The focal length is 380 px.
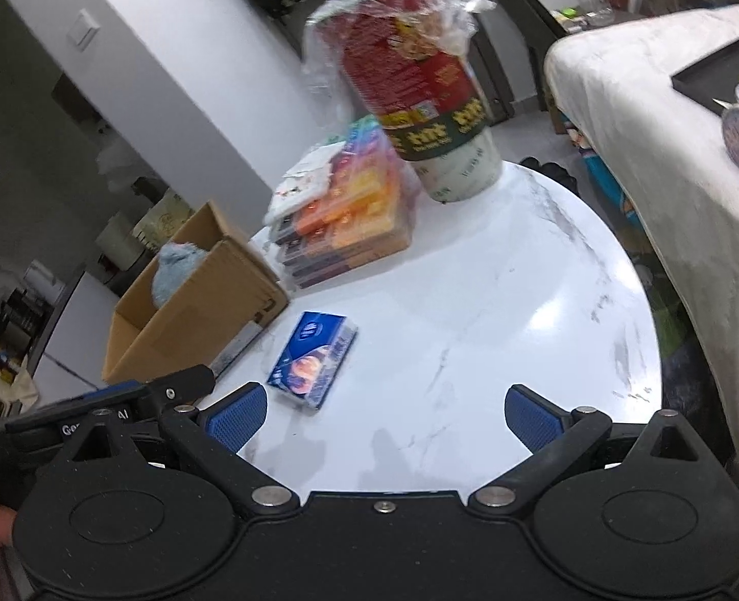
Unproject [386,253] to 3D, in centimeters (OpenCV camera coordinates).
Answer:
(1.5, -4.3, 34.5)

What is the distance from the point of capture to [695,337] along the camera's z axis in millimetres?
668

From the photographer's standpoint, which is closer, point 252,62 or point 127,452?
point 127,452

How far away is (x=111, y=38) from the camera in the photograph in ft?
1.969

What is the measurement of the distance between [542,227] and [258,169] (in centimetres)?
86.5

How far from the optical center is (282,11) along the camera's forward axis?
124.6cm

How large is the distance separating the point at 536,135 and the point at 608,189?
729mm

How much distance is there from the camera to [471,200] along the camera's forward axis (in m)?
0.333

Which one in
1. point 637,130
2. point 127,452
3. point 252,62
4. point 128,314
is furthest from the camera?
point 252,62

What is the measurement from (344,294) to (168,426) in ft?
0.905

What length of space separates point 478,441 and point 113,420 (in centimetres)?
18.6

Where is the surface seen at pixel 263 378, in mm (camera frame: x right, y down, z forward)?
(-98, 72, 339)

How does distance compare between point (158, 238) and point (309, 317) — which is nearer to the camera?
point (309, 317)

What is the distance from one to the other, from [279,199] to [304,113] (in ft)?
3.723

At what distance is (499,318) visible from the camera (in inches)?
9.68

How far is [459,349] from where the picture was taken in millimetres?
249

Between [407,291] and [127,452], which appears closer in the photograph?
[127,452]

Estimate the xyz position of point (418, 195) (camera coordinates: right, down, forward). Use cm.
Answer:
(4.9, -10.8, 38.0)

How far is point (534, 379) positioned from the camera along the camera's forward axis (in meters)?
0.206

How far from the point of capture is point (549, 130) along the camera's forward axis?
1.440 metres

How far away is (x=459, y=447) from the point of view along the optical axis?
0.678ft

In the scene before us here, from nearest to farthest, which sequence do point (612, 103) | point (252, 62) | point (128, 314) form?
point (128, 314)
point (612, 103)
point (252, 62)

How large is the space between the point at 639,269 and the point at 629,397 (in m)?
0.949
